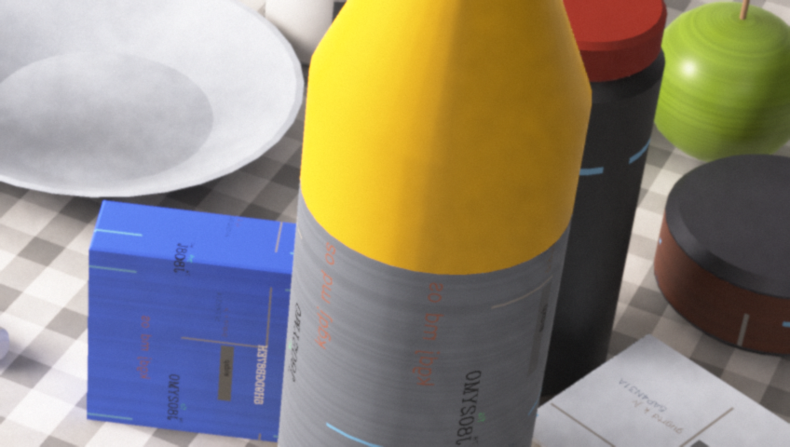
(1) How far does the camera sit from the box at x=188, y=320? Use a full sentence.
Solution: The box at x=188, y=320 has a depth from the camera of 72.3 cm.
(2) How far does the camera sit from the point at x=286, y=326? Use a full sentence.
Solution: The point at x=286, y=326 has a depth from the camera of 72.1 cm.
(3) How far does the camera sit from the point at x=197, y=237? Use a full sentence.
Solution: The point at x=197, y=237 has a depth from the camera of 71.7 cm.
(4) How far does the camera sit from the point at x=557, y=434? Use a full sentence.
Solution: The point at x=557, y=434 has a depth from the camera of 72.8 cm.
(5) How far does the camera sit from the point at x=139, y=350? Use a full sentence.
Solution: The point at x=139, y=350 has a depth from the camera of 73.2 cm.
